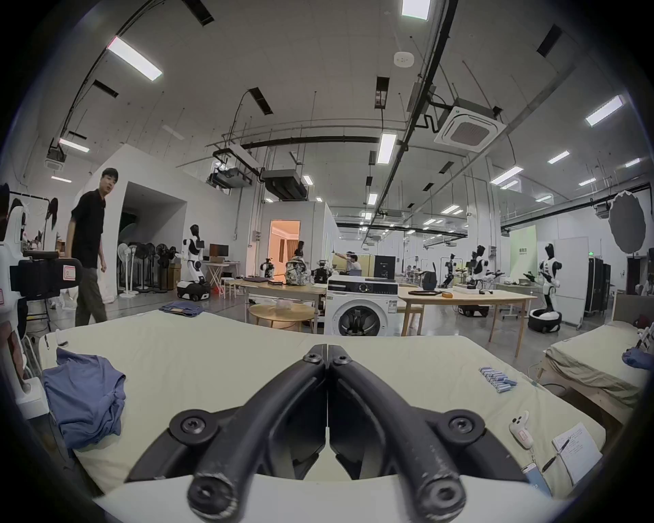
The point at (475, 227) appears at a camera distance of 5.35 metres.
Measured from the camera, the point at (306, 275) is 1.91 metres away.
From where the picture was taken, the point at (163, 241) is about 4.27 metres away.
